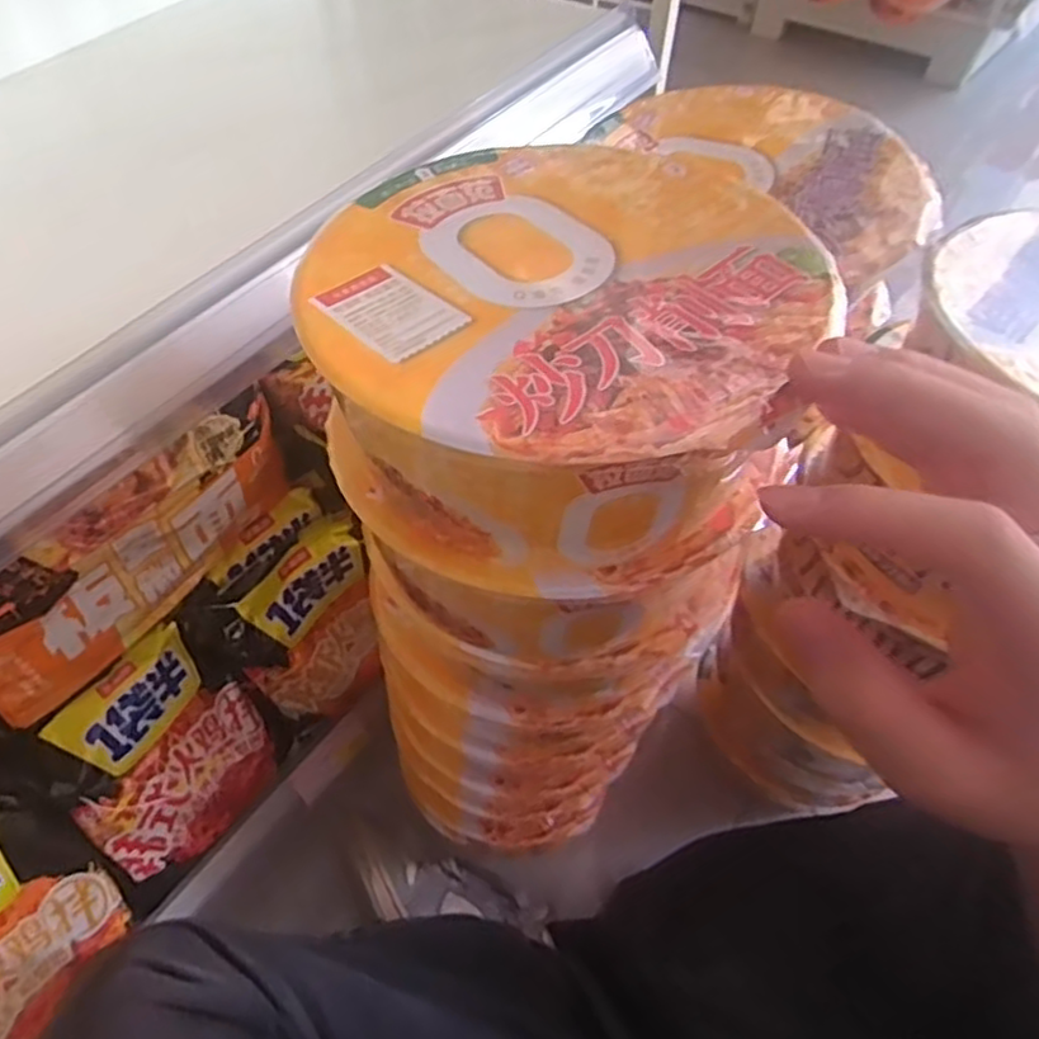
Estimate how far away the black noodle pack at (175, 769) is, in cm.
54.0
